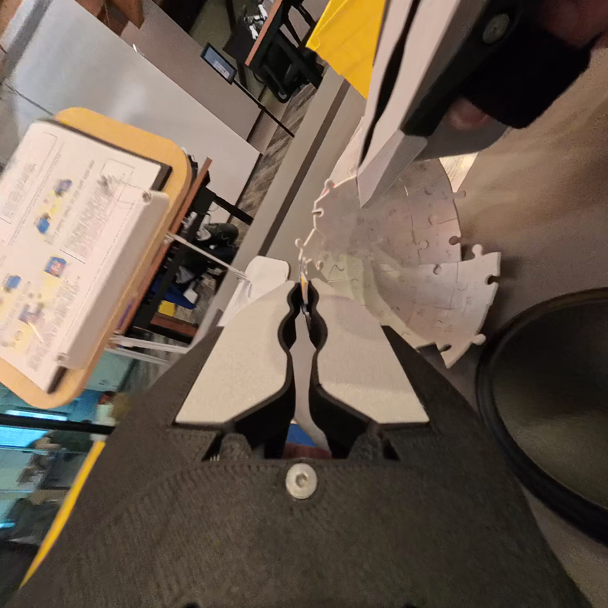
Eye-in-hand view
### I wonder if the point at column 80, row 11 is further away from the camera than the curved puzzle shell at column 425, row 263. (Y/N)
Y

### Can you tell how far the point at column 7, row 526 is from the camera? Tell me briefly.
It's roughly 3604 mm from the lens.

### Determine whether the point at column 324, row 395 or the point at column 227, row 208 is closer to the camera. Tell me briefly.
The point at column 324, row 395 is nearer the lens.

